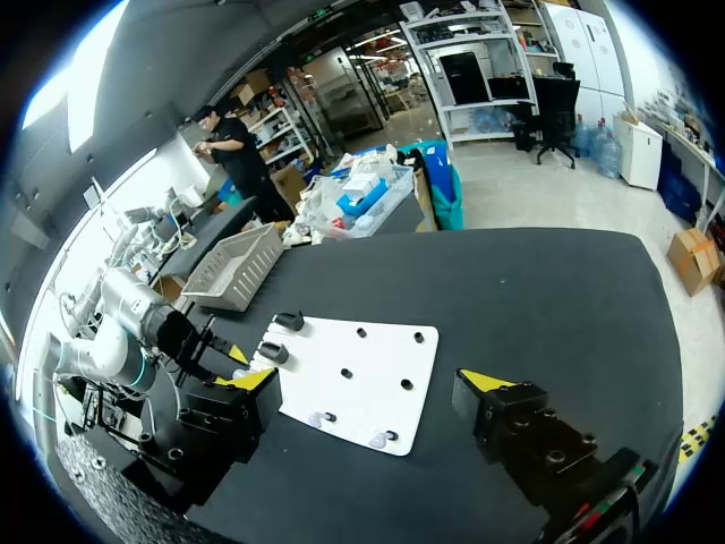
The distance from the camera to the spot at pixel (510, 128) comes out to 198.7 cm.
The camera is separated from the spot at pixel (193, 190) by 338.8 cm.
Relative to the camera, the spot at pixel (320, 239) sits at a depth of 95.2 cm.
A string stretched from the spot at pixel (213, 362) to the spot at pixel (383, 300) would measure 40.3 cm.
